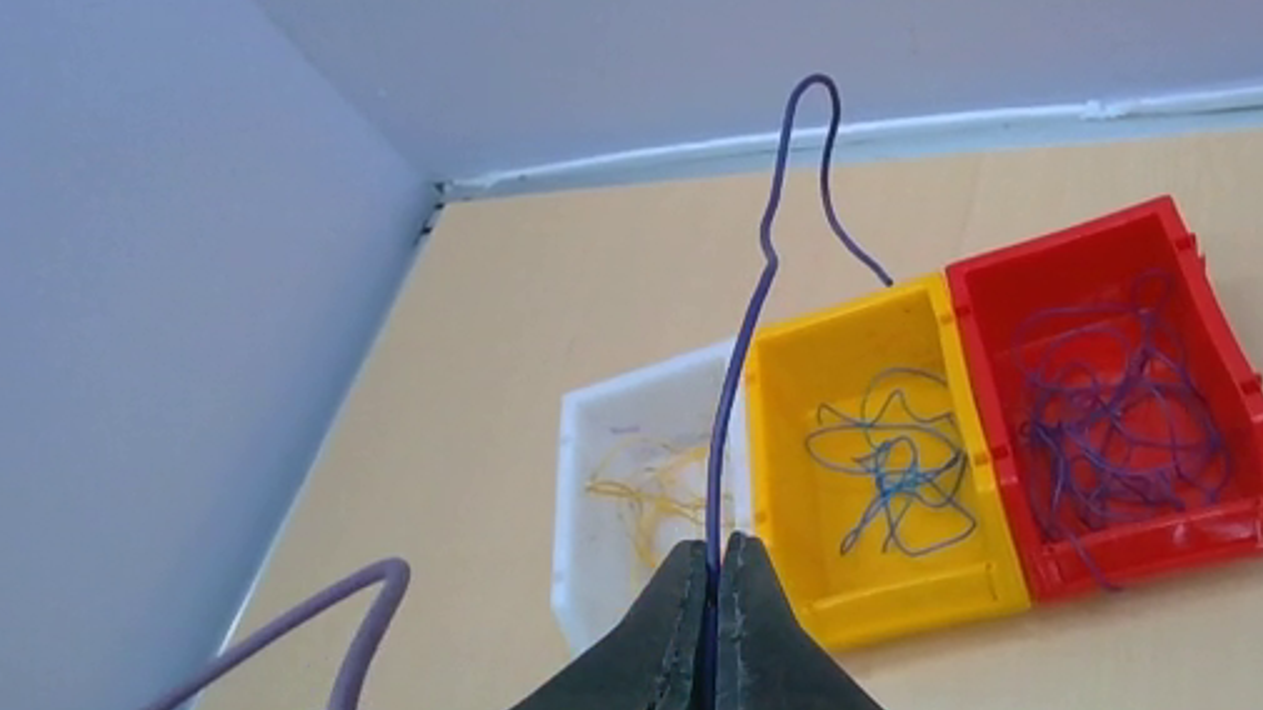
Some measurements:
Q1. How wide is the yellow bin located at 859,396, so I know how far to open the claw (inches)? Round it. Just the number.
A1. 5

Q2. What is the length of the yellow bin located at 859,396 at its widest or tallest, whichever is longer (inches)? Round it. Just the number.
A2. 7

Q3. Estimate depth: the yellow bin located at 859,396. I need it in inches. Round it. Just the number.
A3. 23

